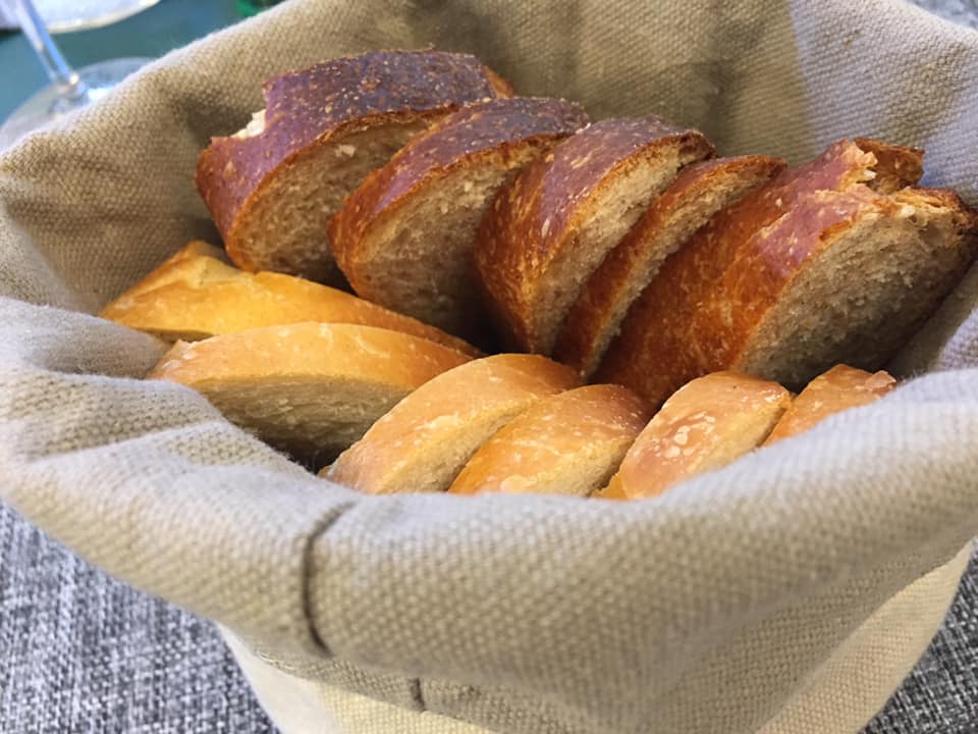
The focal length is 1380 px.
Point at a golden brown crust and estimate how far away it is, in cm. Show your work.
Position in the image: (247, 303)
Opposite edges: (106, 306), (476, 349)
Apparent size = sqrt((476 - 106)^2 + (349 - 306)^2) = 372 px
Actual size: about 8.5 cm
Depth = focal length * actual size / apparent size = 1380 * 8.5 / 372 = 31.5 cm
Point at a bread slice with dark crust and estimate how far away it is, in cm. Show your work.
Position in the image: (325, 149)
Opposite edges: (221, 231), (466, 54)
Apparent size = sqrt((466 - 221)^2 + (231 - 54)^2) = 302 px
Actual size: about 7.0 cm
Depth = focal length * actual size / apparent size = 1380 * 7.0 / 302 = 32.0 cm
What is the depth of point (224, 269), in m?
0.328
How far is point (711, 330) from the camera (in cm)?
29.7
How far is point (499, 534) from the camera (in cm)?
21.7
